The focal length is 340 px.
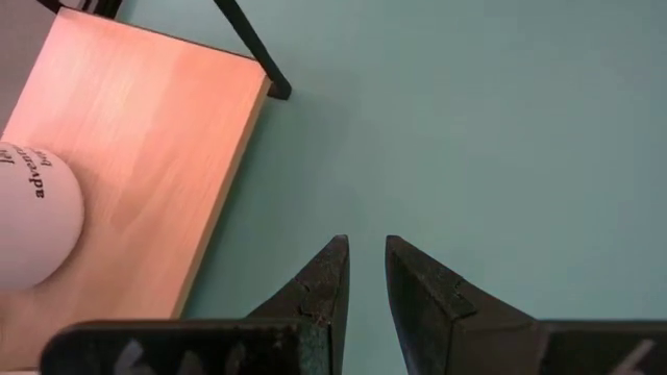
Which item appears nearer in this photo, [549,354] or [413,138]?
[549,354]

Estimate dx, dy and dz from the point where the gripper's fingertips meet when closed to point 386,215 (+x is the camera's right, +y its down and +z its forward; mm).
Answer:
(28, -1, 149)

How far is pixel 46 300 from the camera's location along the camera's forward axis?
24.1 cm

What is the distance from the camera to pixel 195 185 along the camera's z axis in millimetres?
234

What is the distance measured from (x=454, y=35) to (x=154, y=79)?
23.5 cm

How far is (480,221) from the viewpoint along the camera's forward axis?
24.6 cm

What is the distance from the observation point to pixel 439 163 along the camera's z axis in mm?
257

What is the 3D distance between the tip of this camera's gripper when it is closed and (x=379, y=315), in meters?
0.159

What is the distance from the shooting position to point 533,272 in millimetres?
235

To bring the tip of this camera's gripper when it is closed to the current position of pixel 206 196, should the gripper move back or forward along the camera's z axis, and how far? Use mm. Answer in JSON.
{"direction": "forward", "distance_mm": 123}

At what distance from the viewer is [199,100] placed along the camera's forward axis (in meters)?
0.243

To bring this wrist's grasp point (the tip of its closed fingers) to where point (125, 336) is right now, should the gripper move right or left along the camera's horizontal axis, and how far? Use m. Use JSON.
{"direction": "left", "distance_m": 0.032}

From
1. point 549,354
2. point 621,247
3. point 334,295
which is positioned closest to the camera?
point 549,354

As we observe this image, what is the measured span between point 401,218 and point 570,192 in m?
0.120

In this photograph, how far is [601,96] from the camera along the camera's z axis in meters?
0.243

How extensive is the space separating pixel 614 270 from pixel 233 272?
0.904 feet

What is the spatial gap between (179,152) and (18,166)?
90mm

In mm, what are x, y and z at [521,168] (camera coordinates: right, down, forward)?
(136, -17, 246)

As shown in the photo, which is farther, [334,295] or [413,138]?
[413,138]

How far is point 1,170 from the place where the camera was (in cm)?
19.3

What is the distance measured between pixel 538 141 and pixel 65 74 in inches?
14.54

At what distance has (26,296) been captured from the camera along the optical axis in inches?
9.60

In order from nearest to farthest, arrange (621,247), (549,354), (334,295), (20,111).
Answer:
(549,354)
(334,295)
(621,247)
(20,111)

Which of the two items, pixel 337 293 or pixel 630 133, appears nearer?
pixel 337 293

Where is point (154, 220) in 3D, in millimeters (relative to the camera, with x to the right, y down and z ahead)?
(-128, 21, 236)

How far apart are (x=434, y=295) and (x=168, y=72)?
258 millimetres

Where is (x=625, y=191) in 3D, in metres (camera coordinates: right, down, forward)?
(0.201, 0.000, 0.232)
